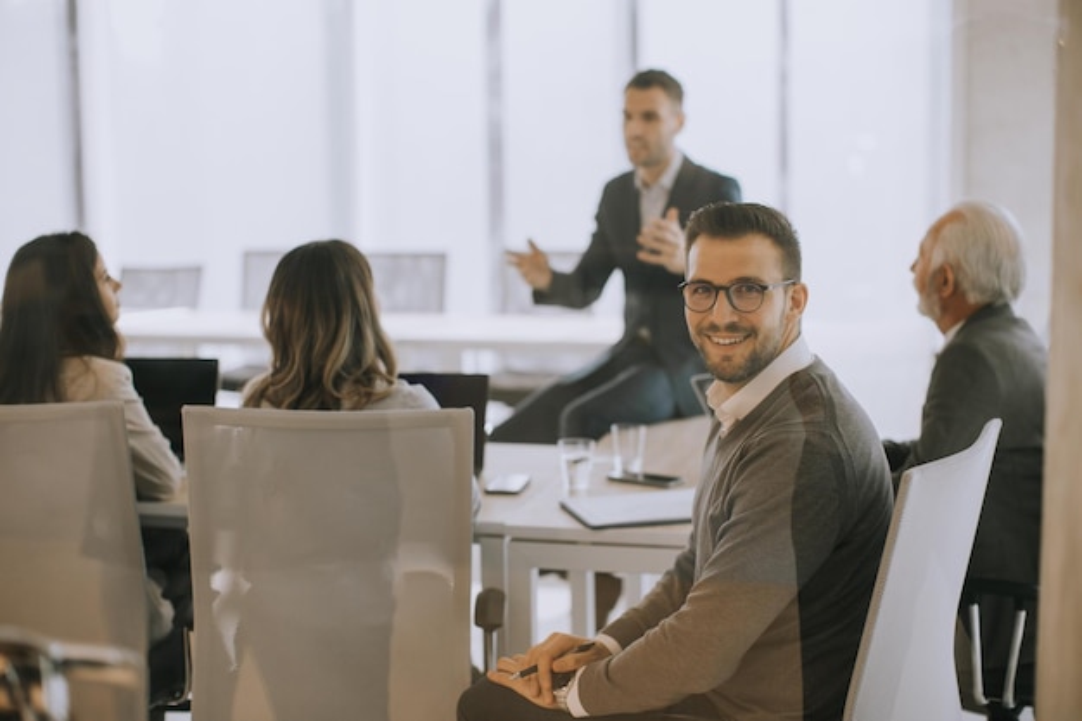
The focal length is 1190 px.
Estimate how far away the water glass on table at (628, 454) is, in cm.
216.0
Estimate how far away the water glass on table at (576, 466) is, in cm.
208.6
